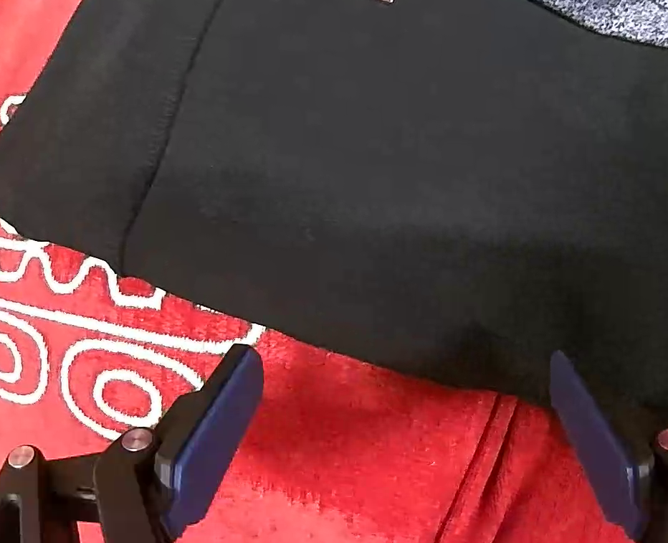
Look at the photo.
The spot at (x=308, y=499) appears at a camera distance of 0.169 m.
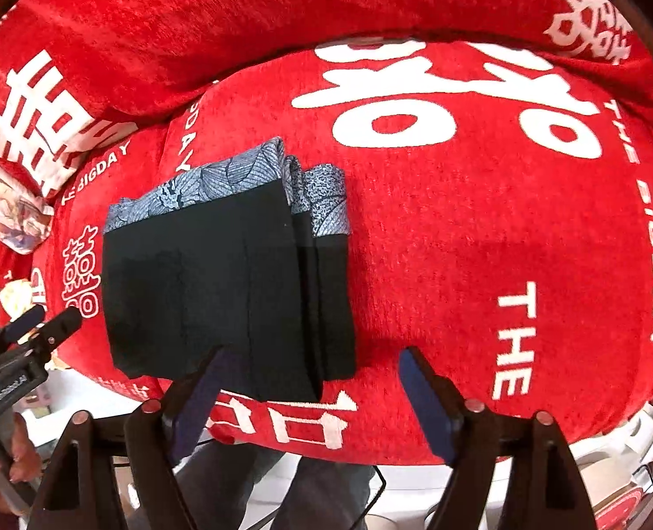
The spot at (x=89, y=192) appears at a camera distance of 0.380 m.
